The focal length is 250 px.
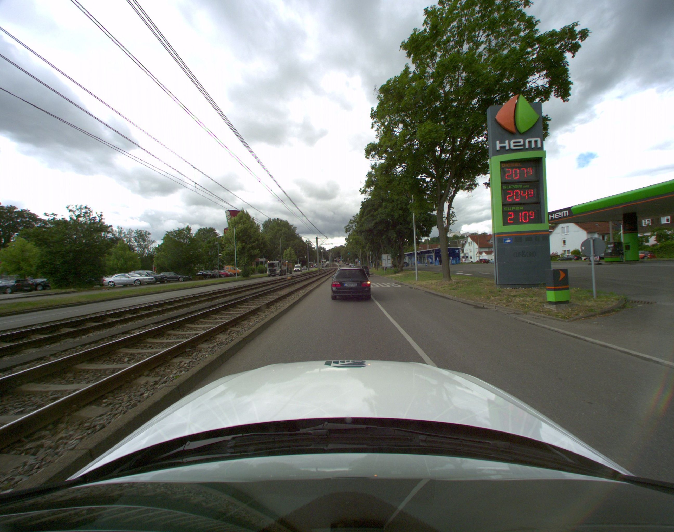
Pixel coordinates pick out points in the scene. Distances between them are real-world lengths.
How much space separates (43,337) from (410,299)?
10.9 meters

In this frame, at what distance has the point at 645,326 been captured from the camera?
5.27 metres

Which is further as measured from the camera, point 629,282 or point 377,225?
point 377,225

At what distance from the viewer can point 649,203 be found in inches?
751

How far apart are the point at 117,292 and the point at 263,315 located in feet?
65.0

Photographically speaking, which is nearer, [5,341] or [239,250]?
[5,341]

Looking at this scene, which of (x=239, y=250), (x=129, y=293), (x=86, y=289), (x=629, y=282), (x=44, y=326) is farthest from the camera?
(x=239, y=250)

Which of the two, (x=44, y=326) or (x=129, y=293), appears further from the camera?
(x=129, y=293)

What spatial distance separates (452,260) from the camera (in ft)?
202

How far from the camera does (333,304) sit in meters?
9.93

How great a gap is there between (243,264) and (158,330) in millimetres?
38265

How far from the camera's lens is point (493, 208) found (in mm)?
10499

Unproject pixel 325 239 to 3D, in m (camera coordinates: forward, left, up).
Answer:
(51.83, 3.43, 5.03)

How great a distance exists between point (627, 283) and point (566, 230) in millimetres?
64548

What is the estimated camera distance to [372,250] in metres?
45.3

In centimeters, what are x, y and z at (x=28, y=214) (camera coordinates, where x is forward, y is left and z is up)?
(6528, 8109, 1283)

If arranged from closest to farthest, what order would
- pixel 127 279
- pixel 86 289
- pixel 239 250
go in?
pixel 86 289
pixel 127 279
pixel 239 250

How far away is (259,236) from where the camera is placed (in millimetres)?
43402

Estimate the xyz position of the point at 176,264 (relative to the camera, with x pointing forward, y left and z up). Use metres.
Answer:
(36.70, 24.09, -0.05)

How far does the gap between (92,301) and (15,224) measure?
81.4 metres

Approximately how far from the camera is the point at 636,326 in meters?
5.37

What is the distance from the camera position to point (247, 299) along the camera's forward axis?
37.1 feet

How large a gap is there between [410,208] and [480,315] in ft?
33.1
